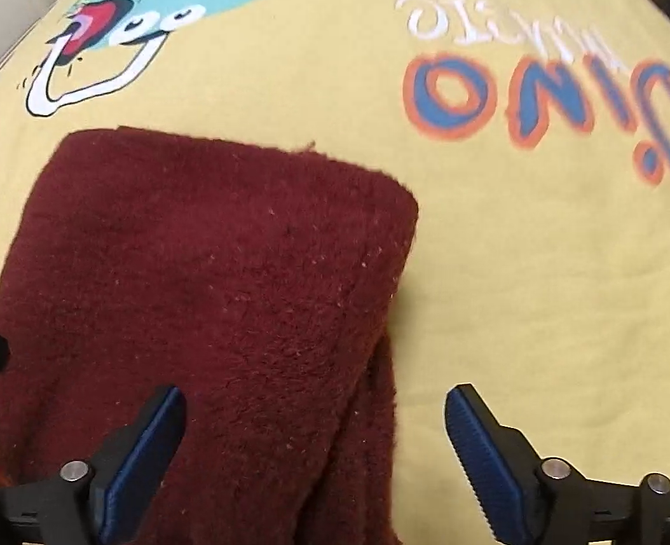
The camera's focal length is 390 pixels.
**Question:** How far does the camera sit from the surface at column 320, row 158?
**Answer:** approximately 187 mm

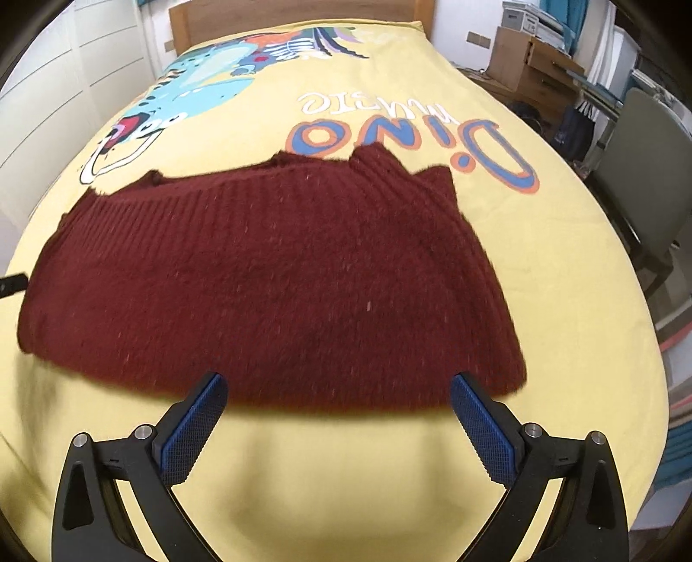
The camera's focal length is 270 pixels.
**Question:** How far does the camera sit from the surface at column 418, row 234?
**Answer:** approximately 176 mm

